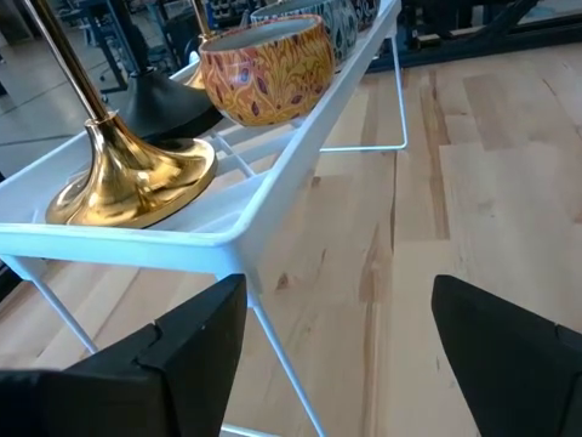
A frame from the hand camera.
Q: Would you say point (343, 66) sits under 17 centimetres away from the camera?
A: nope
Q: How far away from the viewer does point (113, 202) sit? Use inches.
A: ~5.3 inches
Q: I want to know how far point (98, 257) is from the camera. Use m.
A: ~0.127 metres
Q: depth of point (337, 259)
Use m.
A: ~0.315 metres
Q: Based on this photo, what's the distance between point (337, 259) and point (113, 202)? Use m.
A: ~0.208 metres
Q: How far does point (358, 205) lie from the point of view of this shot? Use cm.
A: ~36.5 centimetres
